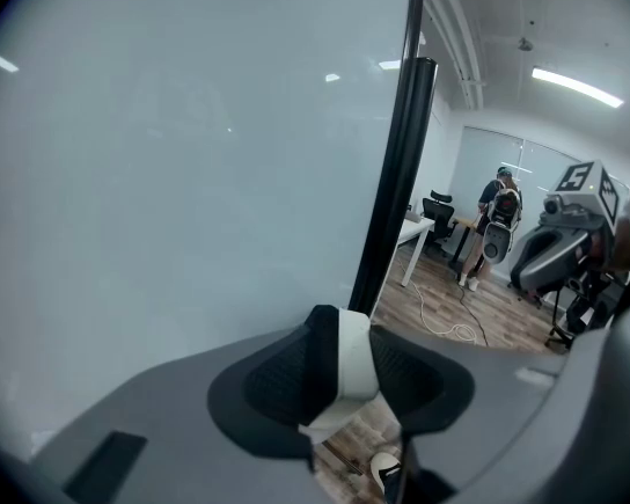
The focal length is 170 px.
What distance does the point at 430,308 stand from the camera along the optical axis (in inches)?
56.40

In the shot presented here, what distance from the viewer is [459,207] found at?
2.382 meters

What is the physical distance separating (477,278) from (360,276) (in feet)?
9.892

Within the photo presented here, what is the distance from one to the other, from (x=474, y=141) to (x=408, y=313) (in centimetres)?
312.8

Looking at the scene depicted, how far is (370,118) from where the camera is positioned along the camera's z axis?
0.283 feet

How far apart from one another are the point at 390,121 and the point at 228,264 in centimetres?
13.6

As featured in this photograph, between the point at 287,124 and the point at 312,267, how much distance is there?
80 mm

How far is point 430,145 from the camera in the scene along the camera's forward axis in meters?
1.931

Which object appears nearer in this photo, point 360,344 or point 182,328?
point 182,328

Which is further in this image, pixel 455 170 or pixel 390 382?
pixel 455 170

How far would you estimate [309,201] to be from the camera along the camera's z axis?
0.287ft

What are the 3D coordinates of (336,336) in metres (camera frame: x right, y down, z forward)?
(0.012, 0.050, 0.097)

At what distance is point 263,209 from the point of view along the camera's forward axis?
0.240ft

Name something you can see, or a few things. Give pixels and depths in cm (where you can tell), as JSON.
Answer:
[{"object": "white eraser", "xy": [356, 363], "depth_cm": 9.3}, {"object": "person", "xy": [489, 195]}]

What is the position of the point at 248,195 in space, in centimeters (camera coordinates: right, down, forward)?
(-2.7, -2.2, 6.6)

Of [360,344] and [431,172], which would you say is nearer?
[360,344]

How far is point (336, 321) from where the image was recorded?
10.1cm

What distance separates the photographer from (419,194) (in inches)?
88.56
